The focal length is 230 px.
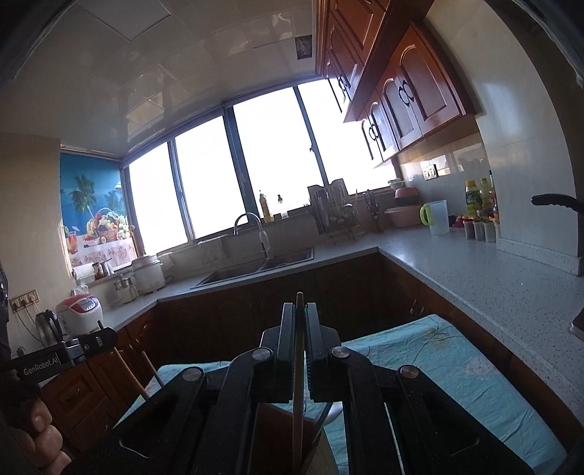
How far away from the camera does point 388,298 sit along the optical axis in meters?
1.086

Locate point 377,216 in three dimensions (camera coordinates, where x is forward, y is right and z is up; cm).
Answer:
(145.0, 55.0, 23.5)

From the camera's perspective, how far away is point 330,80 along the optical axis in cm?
140.7

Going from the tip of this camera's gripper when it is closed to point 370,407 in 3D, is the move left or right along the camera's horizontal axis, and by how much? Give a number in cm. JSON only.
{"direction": "right", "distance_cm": 1.9}

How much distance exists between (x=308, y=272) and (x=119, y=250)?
1.852 metres

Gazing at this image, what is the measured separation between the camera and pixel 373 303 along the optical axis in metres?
1.159

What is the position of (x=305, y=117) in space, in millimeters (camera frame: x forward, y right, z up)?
(1714, 75, 1154)

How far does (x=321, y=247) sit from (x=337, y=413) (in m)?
1.249

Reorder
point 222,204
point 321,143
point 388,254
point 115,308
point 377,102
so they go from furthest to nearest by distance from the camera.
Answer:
point 222,204 > point 321,143 > point 115,308 > point 377,102 > point 388,254

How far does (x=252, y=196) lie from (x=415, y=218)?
129.4 cm

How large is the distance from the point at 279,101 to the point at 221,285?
1650 millimetres

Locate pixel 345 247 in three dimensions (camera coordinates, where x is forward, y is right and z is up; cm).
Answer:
(129.2, 28.6, 2.1)

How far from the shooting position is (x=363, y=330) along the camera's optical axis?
119.2 cm

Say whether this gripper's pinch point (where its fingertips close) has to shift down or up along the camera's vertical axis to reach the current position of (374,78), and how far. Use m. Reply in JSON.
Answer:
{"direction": "up", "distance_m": 0.949}

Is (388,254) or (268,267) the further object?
(268,267)

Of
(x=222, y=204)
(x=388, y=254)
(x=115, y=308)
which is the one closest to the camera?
(x=388, y=254)

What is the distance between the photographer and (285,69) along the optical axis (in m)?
1.447

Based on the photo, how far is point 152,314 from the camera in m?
1.198

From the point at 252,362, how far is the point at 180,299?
4.613ft

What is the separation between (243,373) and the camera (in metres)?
0.064

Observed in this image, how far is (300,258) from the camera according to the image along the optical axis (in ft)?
4.397

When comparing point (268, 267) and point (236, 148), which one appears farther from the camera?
point (236, 148)

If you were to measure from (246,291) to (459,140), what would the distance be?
141.5 cm

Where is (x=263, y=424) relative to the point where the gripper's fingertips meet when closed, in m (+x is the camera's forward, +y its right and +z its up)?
(0.037, -0.033, -0.129)

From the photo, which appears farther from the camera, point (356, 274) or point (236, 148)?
point (236, 148)

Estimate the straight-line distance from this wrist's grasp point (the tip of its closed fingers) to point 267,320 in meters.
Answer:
1.171

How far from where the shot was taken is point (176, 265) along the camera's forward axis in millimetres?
1809
